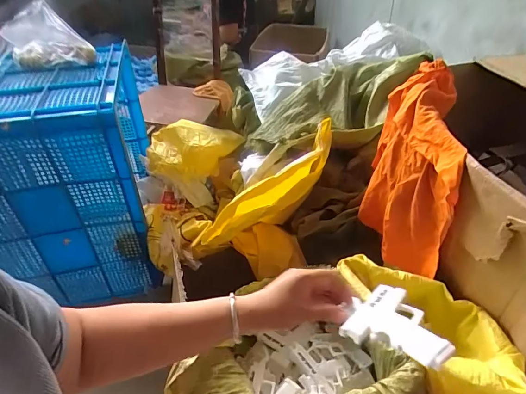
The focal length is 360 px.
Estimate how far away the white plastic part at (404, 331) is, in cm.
43.9
